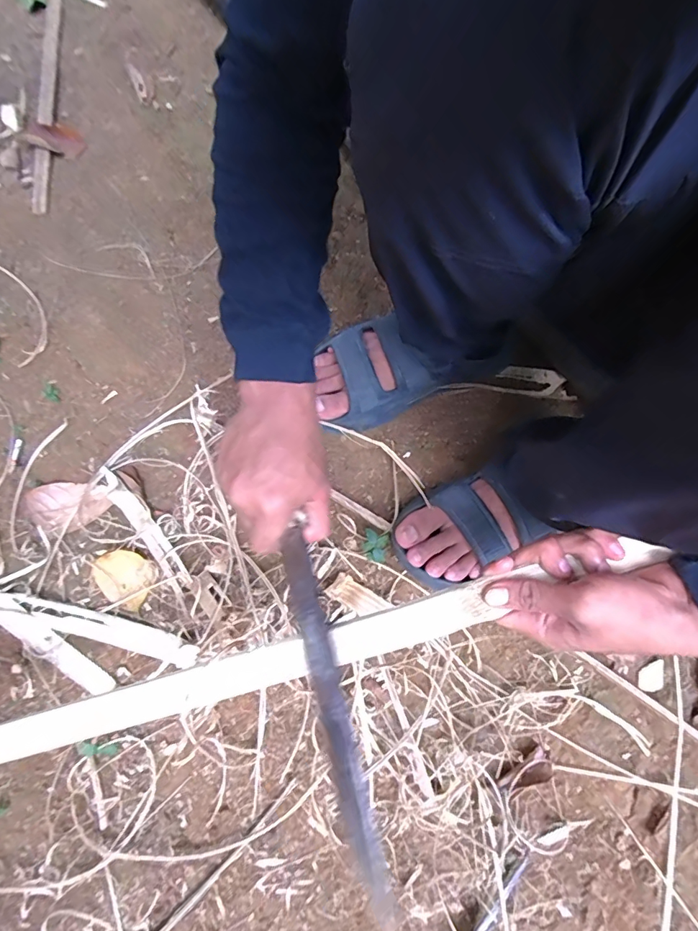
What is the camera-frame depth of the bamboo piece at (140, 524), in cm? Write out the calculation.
Edge pixels: (103, 466), (188, 588)
Actual span across the line of sight ≈ 16.6 cm
Span in pixels = √((188 − 103)² + (588 − 466)²) = 149 px
Focal length ≈ 470 px
Depth = focal length × actual span / span in pixels = 470 × 16.6 / 149 = 52.4 cm
